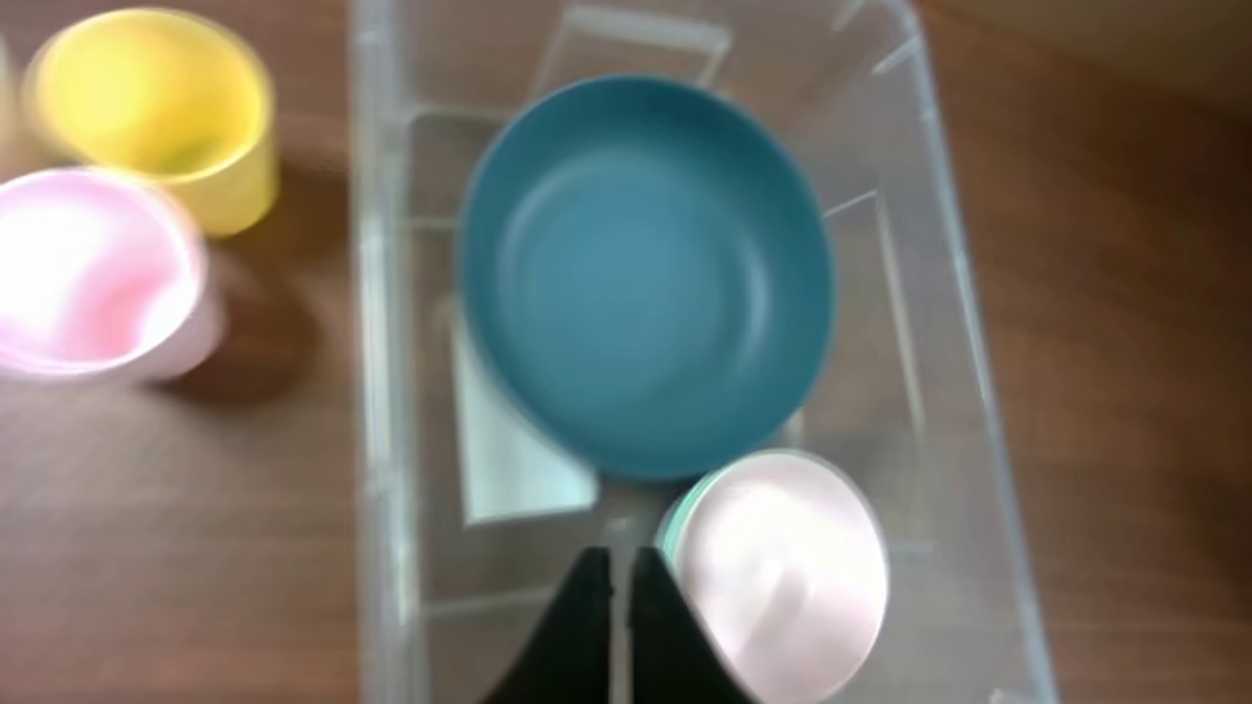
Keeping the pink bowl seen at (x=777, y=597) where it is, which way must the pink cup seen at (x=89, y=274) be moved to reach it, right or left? right
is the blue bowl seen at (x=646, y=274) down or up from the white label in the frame up
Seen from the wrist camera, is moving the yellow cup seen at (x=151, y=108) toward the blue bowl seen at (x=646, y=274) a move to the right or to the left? right
